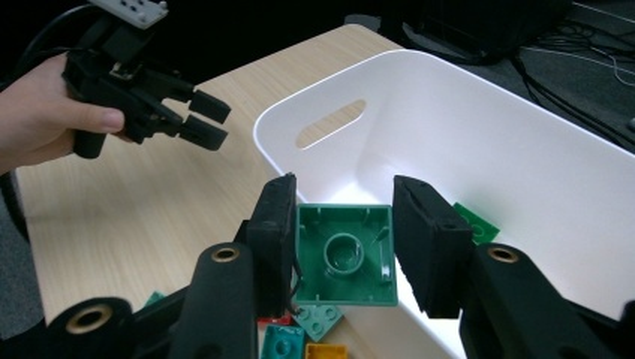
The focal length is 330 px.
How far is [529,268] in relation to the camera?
0.064 m

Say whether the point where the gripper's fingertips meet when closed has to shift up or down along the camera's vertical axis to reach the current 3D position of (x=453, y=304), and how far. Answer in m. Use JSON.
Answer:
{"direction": "down", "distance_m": 0.023}

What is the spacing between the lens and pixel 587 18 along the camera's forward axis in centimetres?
187.8

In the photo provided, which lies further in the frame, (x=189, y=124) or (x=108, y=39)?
(x=189, y=124)

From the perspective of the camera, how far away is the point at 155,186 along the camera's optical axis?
1.286 feet

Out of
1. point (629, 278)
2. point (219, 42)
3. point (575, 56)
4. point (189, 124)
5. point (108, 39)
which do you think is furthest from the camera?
point (575, 56)

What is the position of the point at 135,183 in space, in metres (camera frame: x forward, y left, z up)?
(0.396, 0.222, -0.005)

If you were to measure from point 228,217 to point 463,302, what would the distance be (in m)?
0.315

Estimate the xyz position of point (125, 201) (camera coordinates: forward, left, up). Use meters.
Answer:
(0.379, 0.225, -0.026)

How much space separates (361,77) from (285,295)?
24.5 cm

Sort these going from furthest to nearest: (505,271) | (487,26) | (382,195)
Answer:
1. (487,26)
2. (382,195)
3. (505,271)

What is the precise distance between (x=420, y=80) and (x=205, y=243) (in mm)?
268

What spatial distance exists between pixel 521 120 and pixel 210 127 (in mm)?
262

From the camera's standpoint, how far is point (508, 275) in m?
0.062

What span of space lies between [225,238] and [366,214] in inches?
10.80

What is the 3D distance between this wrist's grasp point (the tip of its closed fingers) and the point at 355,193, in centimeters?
25.9

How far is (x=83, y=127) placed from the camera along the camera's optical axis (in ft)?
0.852

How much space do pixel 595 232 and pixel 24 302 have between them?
1318 millimetres

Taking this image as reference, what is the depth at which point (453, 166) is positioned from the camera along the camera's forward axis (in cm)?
32.6

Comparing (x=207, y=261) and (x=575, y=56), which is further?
(x=575, y=56)

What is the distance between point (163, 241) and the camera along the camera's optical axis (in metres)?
0.344

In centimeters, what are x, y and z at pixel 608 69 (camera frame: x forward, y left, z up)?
(156.9, -141.7, 53.1)

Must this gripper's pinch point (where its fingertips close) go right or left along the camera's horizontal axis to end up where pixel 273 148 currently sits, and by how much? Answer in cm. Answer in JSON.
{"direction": "left", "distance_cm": 4.4}

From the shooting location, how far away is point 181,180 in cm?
39.6

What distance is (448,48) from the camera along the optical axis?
1691 mm

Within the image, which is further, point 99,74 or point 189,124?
point 189,124

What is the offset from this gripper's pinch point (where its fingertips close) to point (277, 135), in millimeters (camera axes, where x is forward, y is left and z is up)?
(148, 40, 41)
